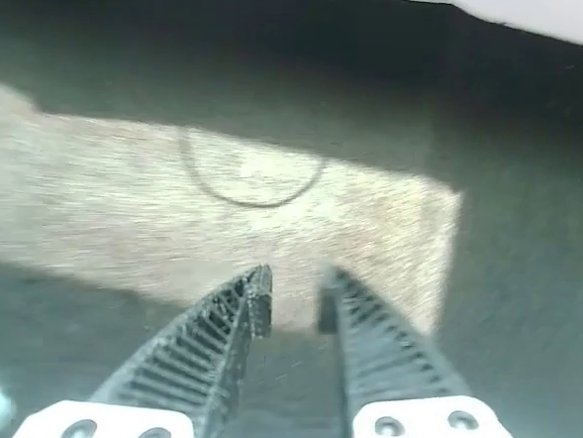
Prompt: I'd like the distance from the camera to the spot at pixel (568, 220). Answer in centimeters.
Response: 30.9 cm

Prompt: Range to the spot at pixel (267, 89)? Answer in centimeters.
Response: 30.2 cm

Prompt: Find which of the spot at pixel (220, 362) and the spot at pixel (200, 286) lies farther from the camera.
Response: the spot at pixel (200, 286)

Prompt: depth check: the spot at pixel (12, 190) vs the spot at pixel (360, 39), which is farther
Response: the spot at pixel (360, 39)

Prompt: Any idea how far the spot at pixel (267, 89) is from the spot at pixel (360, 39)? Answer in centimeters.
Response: 8.1 cm

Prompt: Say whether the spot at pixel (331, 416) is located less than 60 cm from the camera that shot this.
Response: yep

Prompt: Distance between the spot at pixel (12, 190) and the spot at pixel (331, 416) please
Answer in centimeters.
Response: 22.8 cm

